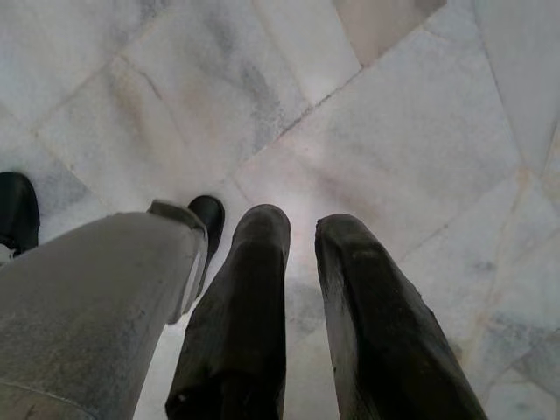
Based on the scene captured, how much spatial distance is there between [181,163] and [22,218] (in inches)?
10.86

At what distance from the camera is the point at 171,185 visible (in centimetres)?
62.5

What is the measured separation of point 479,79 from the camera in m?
0.636

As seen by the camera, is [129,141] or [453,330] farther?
[453,330]

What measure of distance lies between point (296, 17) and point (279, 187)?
11.59 inches

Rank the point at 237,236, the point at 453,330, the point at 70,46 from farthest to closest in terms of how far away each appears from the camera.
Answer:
the point at 453,330 > the point at 70,46 > the point at 237,236

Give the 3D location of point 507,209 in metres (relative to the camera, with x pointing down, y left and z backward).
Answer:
(0.006, -0.440, -0.672)

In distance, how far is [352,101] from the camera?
24.54 inches

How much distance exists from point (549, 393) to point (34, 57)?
3.828ft

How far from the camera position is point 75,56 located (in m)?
0.591

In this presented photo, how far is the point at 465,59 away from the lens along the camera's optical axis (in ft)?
2.068

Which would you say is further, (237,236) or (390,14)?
(390,14)

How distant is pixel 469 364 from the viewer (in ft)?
2.361

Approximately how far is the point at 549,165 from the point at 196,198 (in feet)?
2.186

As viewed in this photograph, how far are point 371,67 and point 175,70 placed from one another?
1.122 feet

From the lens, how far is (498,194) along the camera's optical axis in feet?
2.190

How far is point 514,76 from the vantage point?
639mm

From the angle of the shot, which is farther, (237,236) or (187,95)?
(187,95)

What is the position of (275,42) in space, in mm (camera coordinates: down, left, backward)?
(-283, 6, -604)

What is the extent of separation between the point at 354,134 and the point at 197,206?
1.007 feet

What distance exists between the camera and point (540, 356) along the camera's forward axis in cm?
71.3

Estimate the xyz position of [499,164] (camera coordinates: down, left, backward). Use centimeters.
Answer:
(-7.9, -41.7, -65.9)

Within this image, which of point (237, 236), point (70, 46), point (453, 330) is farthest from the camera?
point (453, 330)
